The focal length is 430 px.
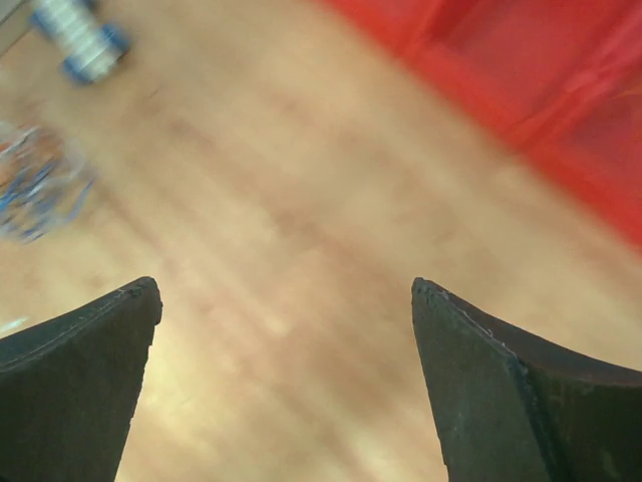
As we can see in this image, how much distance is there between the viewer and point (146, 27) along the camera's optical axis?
0.41m

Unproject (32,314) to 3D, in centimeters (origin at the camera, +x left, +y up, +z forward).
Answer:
(27.6, -7.1, 39.7)

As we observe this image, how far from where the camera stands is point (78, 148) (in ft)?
1.34

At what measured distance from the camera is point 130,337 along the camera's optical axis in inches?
4.81

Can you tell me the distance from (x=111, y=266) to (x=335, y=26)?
0.986 feet

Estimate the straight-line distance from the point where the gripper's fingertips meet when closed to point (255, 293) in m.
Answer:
0.23

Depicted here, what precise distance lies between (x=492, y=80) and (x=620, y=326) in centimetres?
21.7

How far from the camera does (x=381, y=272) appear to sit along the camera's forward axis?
36.0 centimetres

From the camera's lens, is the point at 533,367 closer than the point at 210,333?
Yes

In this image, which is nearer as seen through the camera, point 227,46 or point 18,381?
point 18,381

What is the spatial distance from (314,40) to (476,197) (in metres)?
0.20

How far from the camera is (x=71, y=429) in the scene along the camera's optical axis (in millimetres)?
92

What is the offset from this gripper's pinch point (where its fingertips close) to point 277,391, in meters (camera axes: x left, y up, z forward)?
(0.024, -0.109, 0.212)

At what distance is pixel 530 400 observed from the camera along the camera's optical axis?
75 millimetres

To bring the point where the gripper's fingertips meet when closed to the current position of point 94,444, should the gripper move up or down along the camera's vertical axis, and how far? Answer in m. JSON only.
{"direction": "down", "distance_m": 0.032}

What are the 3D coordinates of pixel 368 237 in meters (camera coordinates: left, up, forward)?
(-0.039, 0.003, 0.364)

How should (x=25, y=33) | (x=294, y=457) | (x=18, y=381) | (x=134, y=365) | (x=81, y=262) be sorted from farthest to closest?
1. (x=25, y=33)
2. (x=81, y=262)
3. (x=294, y=457)
4. (x=134, y=365)
5. (x=18, y=381)

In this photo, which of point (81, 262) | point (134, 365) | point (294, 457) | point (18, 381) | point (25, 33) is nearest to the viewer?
point (18, 381)

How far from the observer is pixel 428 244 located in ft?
1.17

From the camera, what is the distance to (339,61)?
1.254 feet

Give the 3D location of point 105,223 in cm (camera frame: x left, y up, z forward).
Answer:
(20.4, 1.7, 39.6)

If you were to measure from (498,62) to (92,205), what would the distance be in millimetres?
385

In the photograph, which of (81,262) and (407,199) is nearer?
(407,199)

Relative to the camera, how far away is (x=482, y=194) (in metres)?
0.36

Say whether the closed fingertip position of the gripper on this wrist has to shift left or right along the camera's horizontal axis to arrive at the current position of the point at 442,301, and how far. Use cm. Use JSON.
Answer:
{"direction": "right", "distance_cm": 4.7}

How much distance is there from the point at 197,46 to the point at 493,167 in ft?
0.95

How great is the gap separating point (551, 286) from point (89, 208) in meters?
0.41
